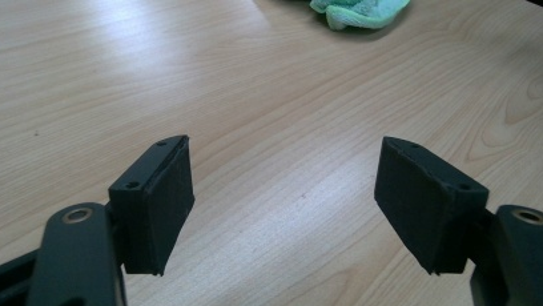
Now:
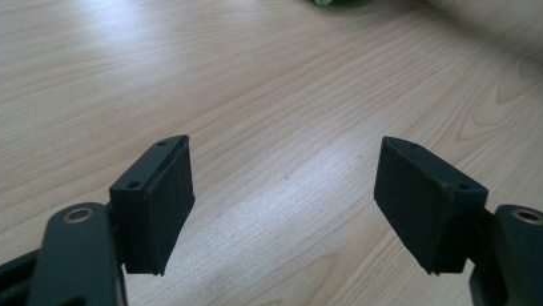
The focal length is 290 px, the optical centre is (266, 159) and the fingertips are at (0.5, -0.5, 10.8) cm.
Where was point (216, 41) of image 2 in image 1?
[235, 65]
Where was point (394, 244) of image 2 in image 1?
[406, 261]
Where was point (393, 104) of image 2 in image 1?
[403, 125]
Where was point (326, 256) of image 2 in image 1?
[342, 271]
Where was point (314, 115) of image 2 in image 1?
[329, 136]
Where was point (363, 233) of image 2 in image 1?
[377, 250]
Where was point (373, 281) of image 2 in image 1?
[387, 296]
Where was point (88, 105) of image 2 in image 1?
[119, 127]
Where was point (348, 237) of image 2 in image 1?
[362, 254]
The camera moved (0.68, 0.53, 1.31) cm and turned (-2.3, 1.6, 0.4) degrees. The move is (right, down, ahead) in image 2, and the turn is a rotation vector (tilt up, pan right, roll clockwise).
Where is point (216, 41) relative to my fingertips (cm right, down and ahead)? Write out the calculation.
Same point in image 1: (235, 65)
Lens distortion: small
Corrected for the turn = (235, 65) rotated by (2.3, -1.6, -0.4) degrees = (226, 52)
Parallax in y = 52 - 41 = 11 px
Pixels from centre = 52 - 159 = -107 px
Depth = (focal length * move down - pixels from centre * move ahead) / parallax = (290 * 0.53 - (-107) * 1.31) / 11 = (153.7 - (-140.17)) / 11 = 293.87 / 11 = 26.7 cm
Right of the camera = (x - centre x) * depth / focal length = (216 - 266) * 26.7 / 290 = -4.6 cm
Down from the camera = (y - centre y) * depth / focal length = (41 - 159) * 26.7 / 290 = -10.9 cm
From the fingertips = (right, down, depth) - fingertips = (-4.6, -10.9, 26.7) - (0.5, -0.5, 10.8) = (-5.1, -10.4, 15.9) cm
Between the fingers? no
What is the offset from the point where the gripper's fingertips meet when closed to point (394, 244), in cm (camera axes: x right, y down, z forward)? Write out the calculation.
Same point in image 1: (406, 261)
Lens distortion: small
Corrected for the turn = (406, 261) rotated by (2.3, -1.6, -0.4) degrees = (395, 246)
Parallax in y = 246 - 244 = 2 px, too small to triangulate
Depth by eye ≈ 16.7 cm
Right of the camera = (x - centre x) * depth / focal length = (394 - 266) * 16.7 / 290 = 7.4 cm
Down from the camera = (y - centre y) * depth / focal length = (244 - 159) * 16.7 / 290 = 4.9 cm
From the fingertips = (right, down, depth) - fingertips = (7.4, 4.9, 16.7) - (0.5, -0.5, 10.8) = (6.9, 5.4, 5.9) cm
Between the fingers? no
